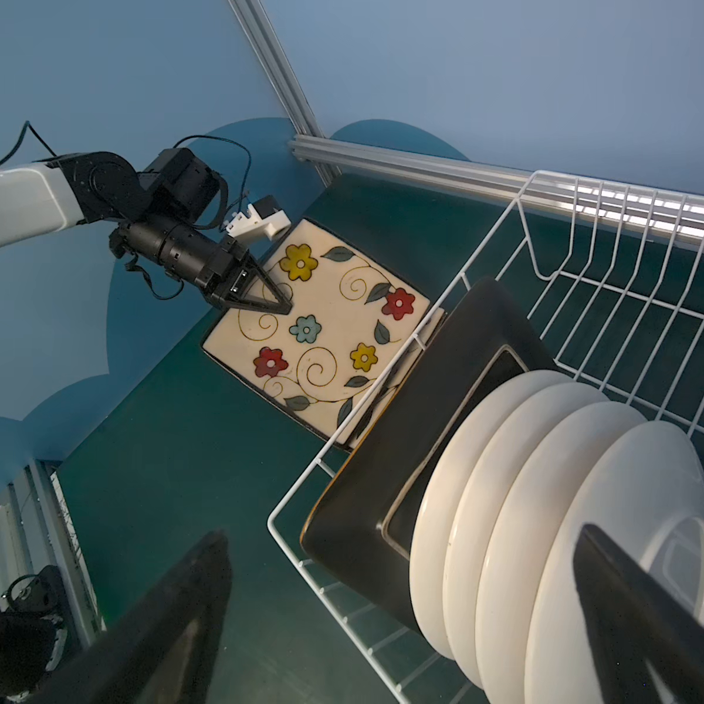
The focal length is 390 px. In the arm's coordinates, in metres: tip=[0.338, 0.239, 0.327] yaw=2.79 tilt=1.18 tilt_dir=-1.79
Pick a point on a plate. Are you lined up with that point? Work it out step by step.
Plate: pixel (555, 402)
Spot straight below the gripper: (485, 624)
Gap right in the picture ≈ 0.061 m
Gap up in the picture ≈ 0.106 m
Picture right, in the arm's axes = (cos(yaw), sin(yaw)) = (cos(2.79), sin(2.79)) = (-0.939, 0.344)
Picture up, in the arm's axes = (-sin(yaw), cos(yaw)) = (-0.344, -0.939)
Move = gap right × picture right + gap up × picture up = 0.061 × (-0.939, 0.344) + 0.106 × (-0.344, -0.939) = (-0.094, -0.079) m
Goal = tip + move = (0.338, 0.239) + (-0.094, -0.079) = (0.244, 0.160) m
Distance to move = √((-0.094)² + (-0.079)²) = 0.123 m
Lined up (within 0.02 m)? 0.123 ≥ 0.02, so no
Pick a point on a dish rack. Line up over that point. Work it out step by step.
Dish rack: pixel (622, 316)
Spot straight below the gripper: (485, 624)
Gap right in the picture ≈ 0.170 m
Gap up in the picture ≈ 0.270 m
Picture right, in the arm's axes = (cos(yaw), sin(yaw)) = (cos(2.79), sin(2.79)) = (-0.939, 0.344)
Picture up, in the arm's axes = (-sin(yaw), cos(yaw)) = (-0.344, -0.939)
Move = gap right × picture right + gap up × picture up = 0.170 × (-0.939, 0.344) + 0.270 × (-0.344, -0.939) = (-0.253, -0.195) m
Goal = tip + move = (0.338, 0.239) + (-0.253, -0.195) = (0.085, 0.044) m
Distance to move = √((-0.253)² + (-0.195)²) = 0.319 m
Already lined up (within 0.02 m)? 0.319 ≥ 0.02, so no
